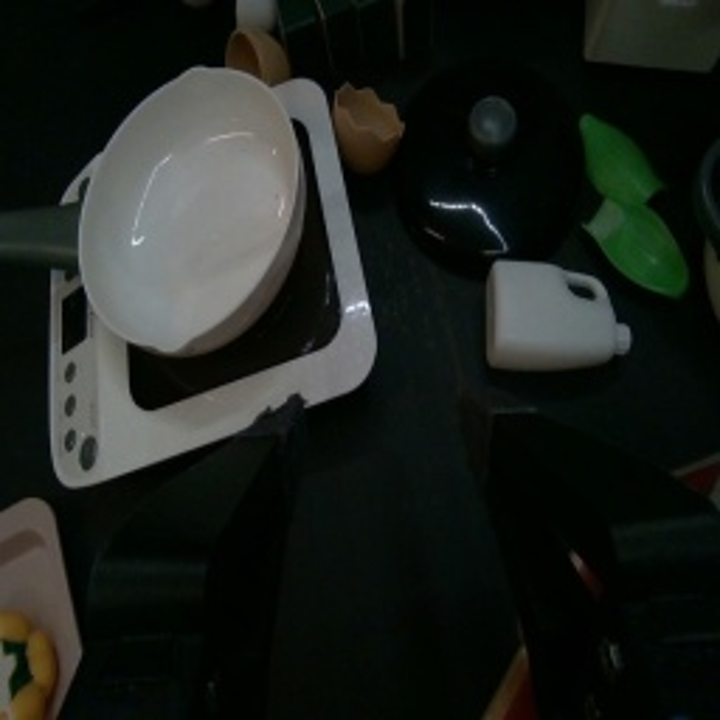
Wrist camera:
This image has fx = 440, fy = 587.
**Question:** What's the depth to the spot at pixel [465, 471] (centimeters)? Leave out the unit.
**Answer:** 24.3

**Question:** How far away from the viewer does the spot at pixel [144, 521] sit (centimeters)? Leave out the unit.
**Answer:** 8.0

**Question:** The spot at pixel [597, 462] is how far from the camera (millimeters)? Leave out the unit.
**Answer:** 90

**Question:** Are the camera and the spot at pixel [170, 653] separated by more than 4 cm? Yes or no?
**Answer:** yes

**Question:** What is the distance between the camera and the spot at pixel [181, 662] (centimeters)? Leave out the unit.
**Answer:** 6.8

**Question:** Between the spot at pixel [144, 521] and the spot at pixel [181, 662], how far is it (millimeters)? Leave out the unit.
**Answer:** 21

